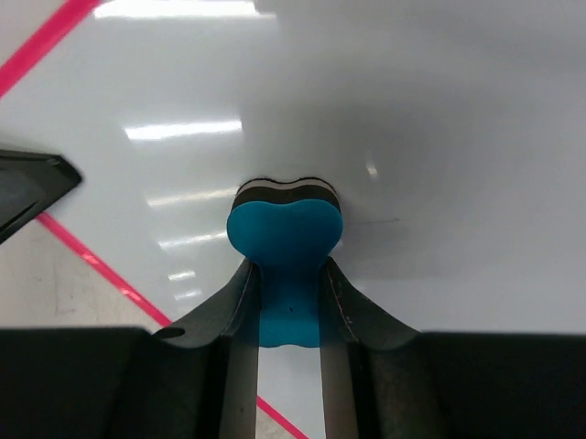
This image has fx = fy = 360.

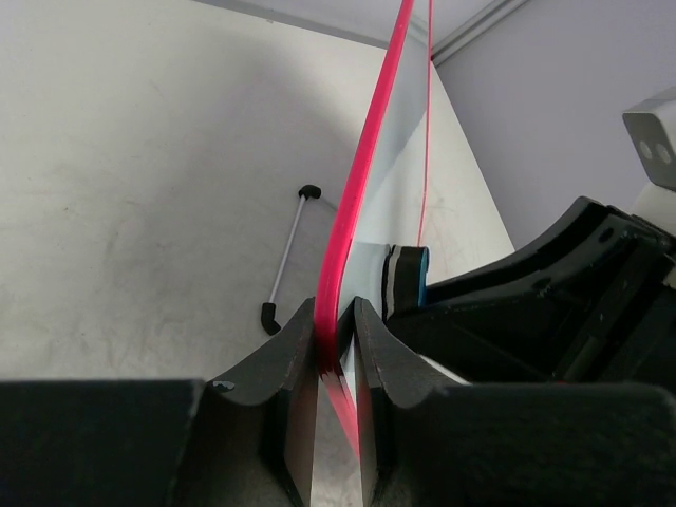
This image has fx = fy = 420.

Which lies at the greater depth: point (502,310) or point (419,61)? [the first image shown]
point (502,310)
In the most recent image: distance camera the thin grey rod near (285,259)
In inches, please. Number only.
14.5
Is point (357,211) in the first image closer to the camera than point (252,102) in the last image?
Yep.
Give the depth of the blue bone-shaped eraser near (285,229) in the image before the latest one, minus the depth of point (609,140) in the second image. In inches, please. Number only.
-21.4
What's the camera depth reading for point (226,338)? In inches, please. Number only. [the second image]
12.0
